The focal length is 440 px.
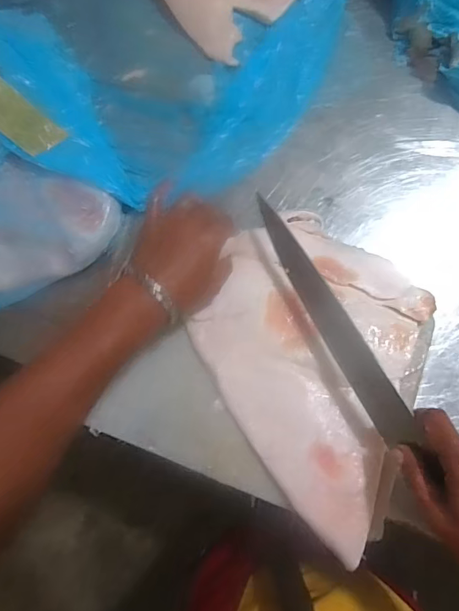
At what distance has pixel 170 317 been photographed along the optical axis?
39.5 cm

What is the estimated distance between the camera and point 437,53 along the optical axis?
0.484 metres

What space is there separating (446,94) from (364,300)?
0.954ft

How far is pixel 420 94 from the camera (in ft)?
1.661

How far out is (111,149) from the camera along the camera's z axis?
525mm

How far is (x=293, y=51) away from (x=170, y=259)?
0.334m

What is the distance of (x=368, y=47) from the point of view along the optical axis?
0.521 m

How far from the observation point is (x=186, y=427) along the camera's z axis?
1.515 feet

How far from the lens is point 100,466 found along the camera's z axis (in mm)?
1227

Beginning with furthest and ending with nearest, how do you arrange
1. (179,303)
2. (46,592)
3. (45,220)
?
(46,592) → (45,220) → (179,303)

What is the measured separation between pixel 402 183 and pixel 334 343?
0.767ft

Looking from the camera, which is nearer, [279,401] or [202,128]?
[279,401]

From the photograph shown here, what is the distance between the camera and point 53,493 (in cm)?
117.0

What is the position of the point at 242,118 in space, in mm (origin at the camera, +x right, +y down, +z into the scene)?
(18, -236, 529)

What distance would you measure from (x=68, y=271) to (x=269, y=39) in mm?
379

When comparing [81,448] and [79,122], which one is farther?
[81,448]

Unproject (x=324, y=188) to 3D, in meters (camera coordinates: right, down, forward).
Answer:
(0.117, -0.144, 0.513)

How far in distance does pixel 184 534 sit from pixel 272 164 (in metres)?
1.130

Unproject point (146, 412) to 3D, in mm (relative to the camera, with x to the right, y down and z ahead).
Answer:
(-80, 105, 466)

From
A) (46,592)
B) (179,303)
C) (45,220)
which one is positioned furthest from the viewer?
(46,592)

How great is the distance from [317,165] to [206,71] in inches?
7.49

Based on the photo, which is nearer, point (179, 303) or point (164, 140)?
point (179, 303)

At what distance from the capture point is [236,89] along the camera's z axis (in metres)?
0.534
